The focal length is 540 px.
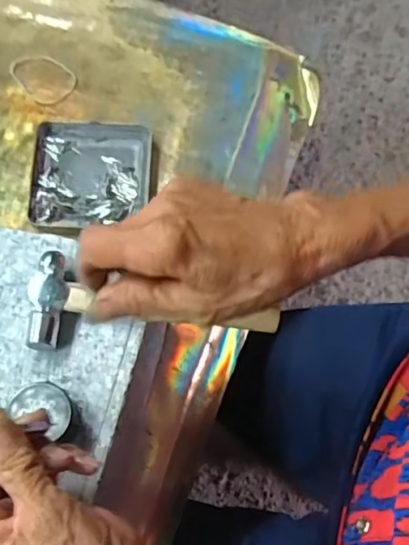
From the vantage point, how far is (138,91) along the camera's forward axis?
21.08 inches

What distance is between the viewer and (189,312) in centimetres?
26.4

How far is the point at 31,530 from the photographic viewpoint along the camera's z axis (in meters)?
0.216

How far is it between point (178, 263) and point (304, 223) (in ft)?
0.219

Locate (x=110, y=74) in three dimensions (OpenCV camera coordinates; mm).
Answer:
(-84, -163, 546)

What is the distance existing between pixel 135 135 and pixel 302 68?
16.2 cm

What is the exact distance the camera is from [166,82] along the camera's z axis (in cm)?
53.9

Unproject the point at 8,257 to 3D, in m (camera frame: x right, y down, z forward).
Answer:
(-0.128, -0.005, 0.366)

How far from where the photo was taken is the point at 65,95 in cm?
53.4

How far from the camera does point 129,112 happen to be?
1.729 feet

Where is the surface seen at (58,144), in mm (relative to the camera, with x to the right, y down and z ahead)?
(-125, -98, 506)

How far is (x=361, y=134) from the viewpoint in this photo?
120.8cm

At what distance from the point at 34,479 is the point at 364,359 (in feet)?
1.020

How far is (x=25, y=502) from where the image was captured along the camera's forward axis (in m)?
0.224

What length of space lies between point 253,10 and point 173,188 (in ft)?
4.129

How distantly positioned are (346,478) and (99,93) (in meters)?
0.394

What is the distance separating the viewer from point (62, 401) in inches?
11.73
